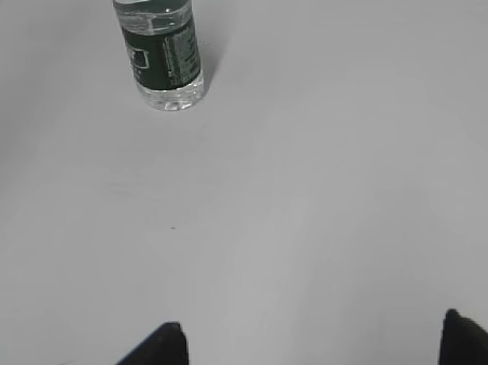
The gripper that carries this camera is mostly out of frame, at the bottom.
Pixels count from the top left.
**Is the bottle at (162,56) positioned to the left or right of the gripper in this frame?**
left

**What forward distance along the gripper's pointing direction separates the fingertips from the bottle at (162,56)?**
about 33.8cm

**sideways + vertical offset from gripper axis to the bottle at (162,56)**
11.2cm left, 3.1cm up

